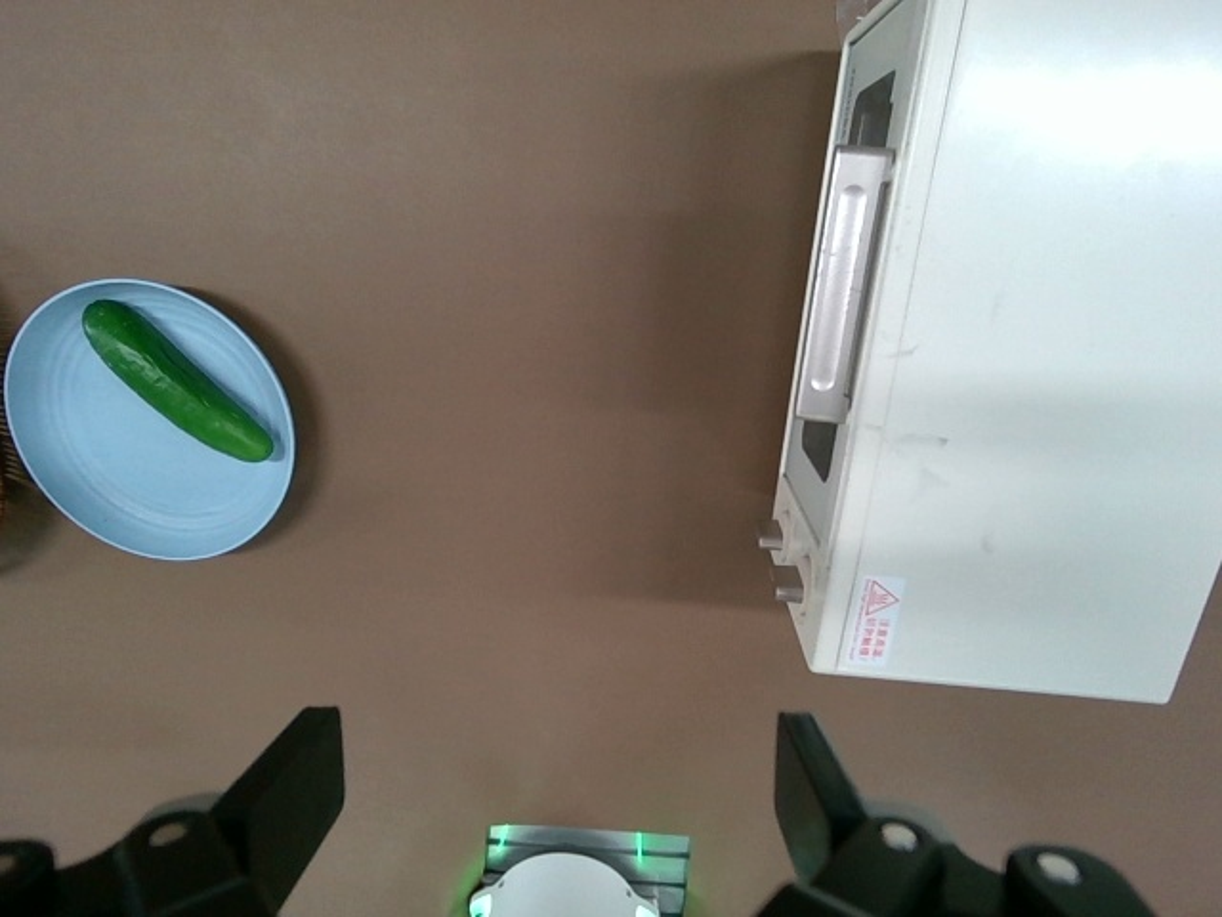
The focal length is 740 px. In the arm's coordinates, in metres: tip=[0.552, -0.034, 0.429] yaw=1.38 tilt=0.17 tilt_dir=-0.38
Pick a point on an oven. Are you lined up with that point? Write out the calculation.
Oven: pixel (1039, 346)
Where the gripper would land: (626, 365)
Gap right in the picture ≈ 0.204 m
Gap up in the picture ≈ 0.042 m
Picture right, in the arm's axes = (cos(yaw), sin(yaw)) = (cos(1.38), sin(1.38)) = (0.190, 0.982)
Picture up, in the arm's axes = (-sin(yaw), cos(yaw)) = (-0.982, 0.190)
Move = gap right × picture right + gap up × picture up = 0.204 × (0.190, 0.982) + 0.042 × (-0.982, 0.190) = (-0.002, 0.208) m
New position = tip + move = (0.552, -0.034) + (-0.002, 0.208) = (0.550, 0.174) m
Distance to move = √((-0.002)² + 0.208²) = 0.208 m
Lined up (within 0.02 m)? 0.208 ≥ 0.02, so no
